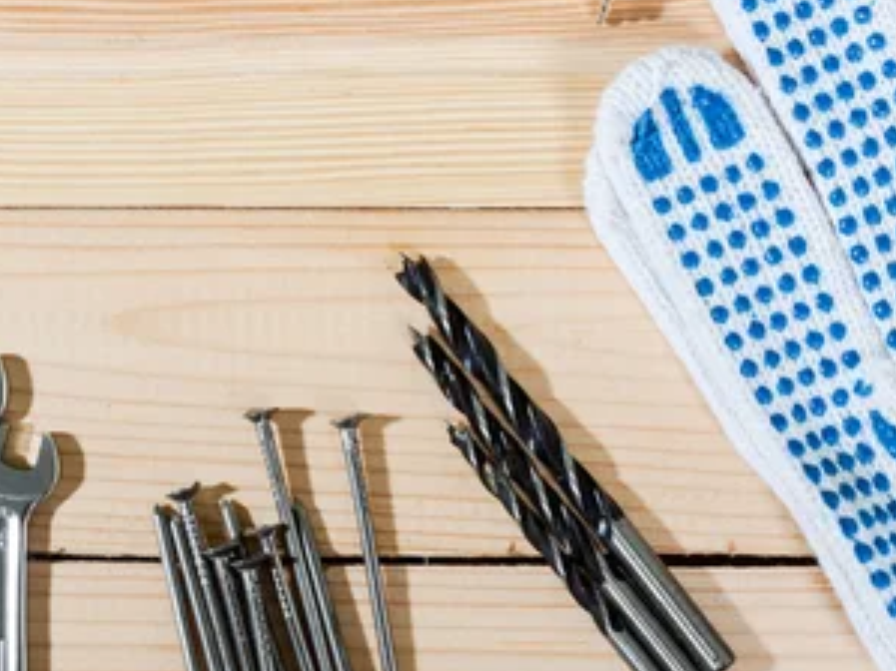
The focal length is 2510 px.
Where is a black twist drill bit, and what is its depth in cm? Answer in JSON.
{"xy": [567, 468], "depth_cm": 42.2}
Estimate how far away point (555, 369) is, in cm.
42.9
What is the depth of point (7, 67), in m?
0.44
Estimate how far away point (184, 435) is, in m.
0.43
